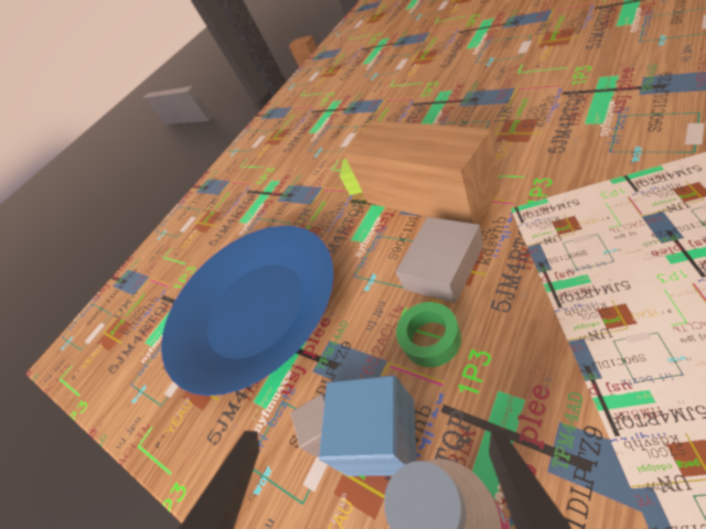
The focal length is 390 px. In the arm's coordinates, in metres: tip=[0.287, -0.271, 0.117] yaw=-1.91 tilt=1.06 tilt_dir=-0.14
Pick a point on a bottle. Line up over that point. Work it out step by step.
Bottle: at (440, 498)
Where the gripper would land if lowered vertically: (427, 486)
Gap right in the picture ≈ 0.005 m
Gap up in the picture ≈ -0.005 m
Picture right, in the arm's axes = (cos(yaw), sin(yaw)) = (cos(-1.91), sin(-1.91)) = (-0.333, -0.943)
Picture up, in the arm's axes = (-sin(yaw), cos(yaw)) = (0.943, -0.333)
Move = gap right × picture right + gap up × picture up = 0.005 × (-0.333, -0.943) + (-0.005) × (0.943, -0.333) = (-0.006, -0.003) m
Goal = tip + move = (0.287, -0.271) + (-0.006, -0.003) = (0.281, -0.274) m
Distance to move = √((-0.006)² + (-0.003)²) = 0.007 m
Lined up before the move (within 0.02 m)? 0.007 < 0.02, so yes
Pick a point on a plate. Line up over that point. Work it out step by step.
Plate: at (247, 310)
Where the gripper would land if lowered vertically: (427, 486)
Gap right in the picture ≈ -0.208 m
Gap up in the picture ≈ 0.200 m
Picture right, in the arm's axes = (cos(yaw), sin(yaw)) = (cos(-1.91), sin(-1.91)) = (-0.333, -0.943)
Picture up, in the arm's axes = (-sin(yaw), cos(yaw)) = (0.943, -0.333)
Move = gap right × picture right + gap up × picture up = -0.208 × (-0.333, -0.943) + 0.200 × (0.943, -0.333) = (0.258, 0.130) m
Goal = tip + move = (0.287, -0.271) + (0.258, 0.130) = (0.545, -0.141) m
Distance to move = √(0.258² + 0.130²) = 0.289 m
Lined up before the move (within 0.02 m)? 0.289 ≥ 0.02, so no
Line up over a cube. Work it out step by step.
Cube: at (367, 427)
Where the gripper would land if lowered vertically: (427, 486)
Gap right in the picture ≈ -0.052 m
Gap up in the picture ≈ 0.047 m
Picture right, in the arm's axes = (cos(yaw), sin(yaw)) = (cos(-1.91), sin(-1.91)) = (-0.333, -0.943)
Picture up, in the arm's axes = (-sin(yaw), cos(yaw)) = (0.943, -0.333)
Move = gap right × picture right + gap up × picture up = -0.052 × (-0.333, -0.943) + 0.047 × (0.943, -0.333) = (0.062, 0.033) m
Goal = tip + move = (0.287, -0.271) + (0.062, 0.033) = (0.349, -0.238) m
Distance to move = √(0.062² + 0.033²) = 0.070 m
Lined up before the move (within 0.02 m)? 0.070 ≥ 0.02, so no
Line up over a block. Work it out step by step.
Block: at (440, 258)
Where the gripper would land if lowered vertically: (427, 486)
Gap right in the picture ≈ 0.008 m
Gap up in the picture ≈ 0.191 m
Picture right, in the arm's axes = (cos(yaw), sin(yaw)) = (cos(-1.91), sin(-1.91)) = (-0.333, -0.943)
Picture up, in the arm's axes = (-sin(yaw), cos(yaw)) = (0.943, -0.333)
Move = gap right × picture right + gap up × picture up = 0.008 × (-0.333, -0.943) + 0.191 × (0.943, -0.333) = (0.177, -0.071) m
Goal = tip + move = (0.287, -0.271) + (0.177, -0.071) = (0.464, -0.342) m
Distance to move = √(0.177² + (-0.071)²) = 0.191 m
Lined up before the move (within 0.02 m)? 0.191 ≥ 0.02, so no
